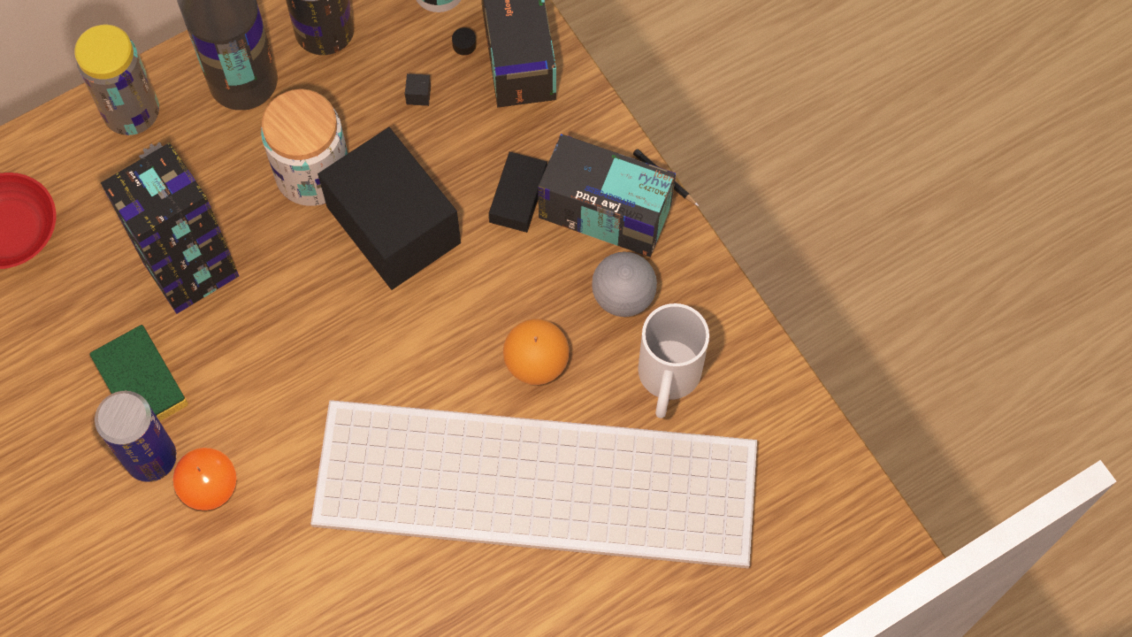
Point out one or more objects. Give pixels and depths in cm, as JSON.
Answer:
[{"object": "box", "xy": [390, 208], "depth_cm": 188.0}, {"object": "jar", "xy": [117, 80], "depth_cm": 189.1}]

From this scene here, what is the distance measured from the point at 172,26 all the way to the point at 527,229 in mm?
825

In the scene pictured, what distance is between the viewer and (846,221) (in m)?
2.66

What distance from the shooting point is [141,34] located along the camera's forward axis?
2.51 metres

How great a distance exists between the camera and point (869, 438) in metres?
2.54

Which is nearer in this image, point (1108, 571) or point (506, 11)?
point (506, 11)

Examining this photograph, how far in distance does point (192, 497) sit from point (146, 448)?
7.2 centimetres

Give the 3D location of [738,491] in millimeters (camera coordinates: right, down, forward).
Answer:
(172, 172, 1842)

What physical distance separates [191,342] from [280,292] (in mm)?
105

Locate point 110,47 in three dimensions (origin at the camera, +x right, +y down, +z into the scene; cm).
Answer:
(-46.3, -27.5, 188.3)

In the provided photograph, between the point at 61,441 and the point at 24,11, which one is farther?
the point at 24,11

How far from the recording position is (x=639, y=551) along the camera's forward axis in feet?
5.98

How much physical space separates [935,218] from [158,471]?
127.7 cm

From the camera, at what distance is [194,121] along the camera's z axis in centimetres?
200.8

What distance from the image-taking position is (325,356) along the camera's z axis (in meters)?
1.91

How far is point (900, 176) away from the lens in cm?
268.3

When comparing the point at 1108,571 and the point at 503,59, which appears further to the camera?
the point at 1108,571

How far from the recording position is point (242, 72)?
1940 millimetres
